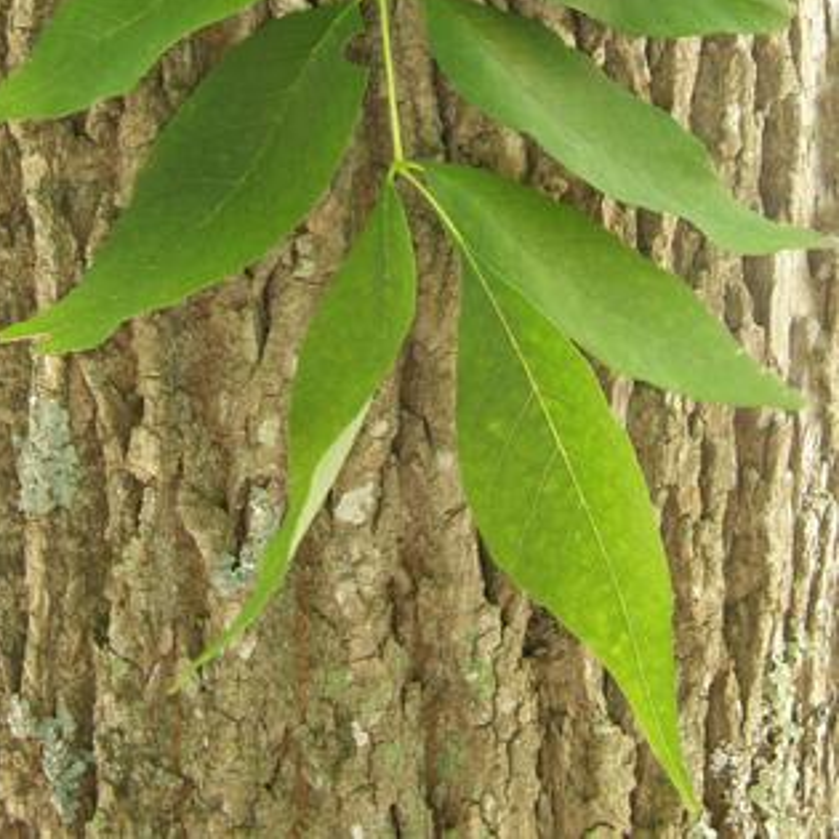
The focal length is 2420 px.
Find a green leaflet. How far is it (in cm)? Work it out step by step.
Pixel: (565, 502)
Edge pixels: (470, 262), (693, 805)
Size in pixels = sqrt((693 - 470)^2 + (805 - 262)^2) = 587 px
Real size: about 11.3 cm
Distance from the camera = focal length * real size / size in pixels = 2420 * 11.3 / 587 = 46.6 cm
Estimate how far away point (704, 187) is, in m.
0.481
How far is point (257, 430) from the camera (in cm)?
51.1
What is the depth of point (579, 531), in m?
0.461
